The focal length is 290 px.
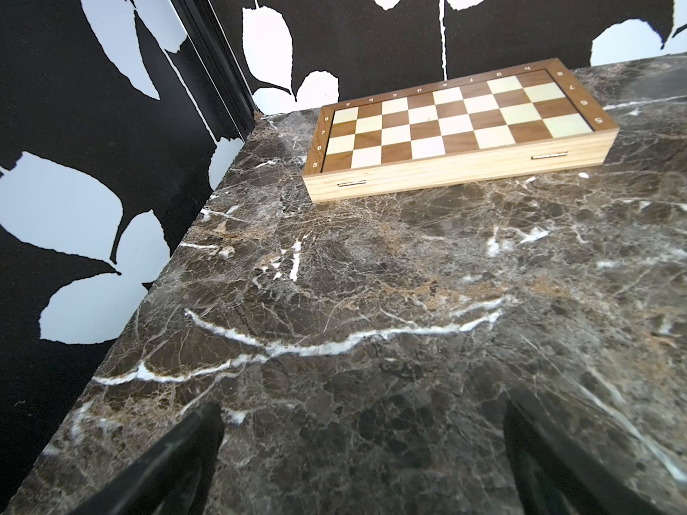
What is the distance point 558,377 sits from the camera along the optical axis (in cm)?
14.1

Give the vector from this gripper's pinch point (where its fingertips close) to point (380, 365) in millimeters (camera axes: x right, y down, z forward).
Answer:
(17, 11, 73)

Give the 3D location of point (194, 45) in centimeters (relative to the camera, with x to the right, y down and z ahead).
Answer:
(-19.0, -25.5, 37.3)

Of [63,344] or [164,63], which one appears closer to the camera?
[63,344]

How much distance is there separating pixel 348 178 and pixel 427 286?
4.36 inches

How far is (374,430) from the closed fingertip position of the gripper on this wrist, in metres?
0.066

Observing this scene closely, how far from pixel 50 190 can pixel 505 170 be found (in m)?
0.367

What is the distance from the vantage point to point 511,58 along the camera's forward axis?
332mm

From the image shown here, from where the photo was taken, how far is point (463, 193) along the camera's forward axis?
0.766ft

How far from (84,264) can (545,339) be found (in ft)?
1.165

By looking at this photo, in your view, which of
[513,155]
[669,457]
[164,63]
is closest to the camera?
[669,457]

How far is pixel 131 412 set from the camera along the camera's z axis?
7.60 inches

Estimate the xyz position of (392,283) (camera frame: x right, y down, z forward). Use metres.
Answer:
(0.034, 0.017, 0.200)

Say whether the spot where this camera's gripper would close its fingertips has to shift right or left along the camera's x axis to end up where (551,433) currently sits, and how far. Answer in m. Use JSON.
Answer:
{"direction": "right", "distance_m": 0.049}

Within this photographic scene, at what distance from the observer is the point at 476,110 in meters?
0.245

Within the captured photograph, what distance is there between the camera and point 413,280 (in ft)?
0.647

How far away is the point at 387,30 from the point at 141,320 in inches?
15.13

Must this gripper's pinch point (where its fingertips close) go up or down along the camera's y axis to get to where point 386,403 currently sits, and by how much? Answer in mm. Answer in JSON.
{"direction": "down", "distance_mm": 25}

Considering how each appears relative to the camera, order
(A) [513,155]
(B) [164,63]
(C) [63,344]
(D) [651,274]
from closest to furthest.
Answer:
(D) [651,274]
(A) [513,155]
(C) [63,344]
(B) [164,63]

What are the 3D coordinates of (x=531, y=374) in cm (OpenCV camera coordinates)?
(9.7, 5.6, 14.5)

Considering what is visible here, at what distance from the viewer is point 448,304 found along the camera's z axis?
7.10 inches

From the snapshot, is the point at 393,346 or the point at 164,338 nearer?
the point at 393,346

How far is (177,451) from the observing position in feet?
0.253

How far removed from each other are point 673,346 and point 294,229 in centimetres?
24.9

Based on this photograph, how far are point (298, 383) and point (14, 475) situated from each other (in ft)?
0.751

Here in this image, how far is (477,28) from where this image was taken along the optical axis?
12.56 inches

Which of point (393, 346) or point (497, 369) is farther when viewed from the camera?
point (393, 346)
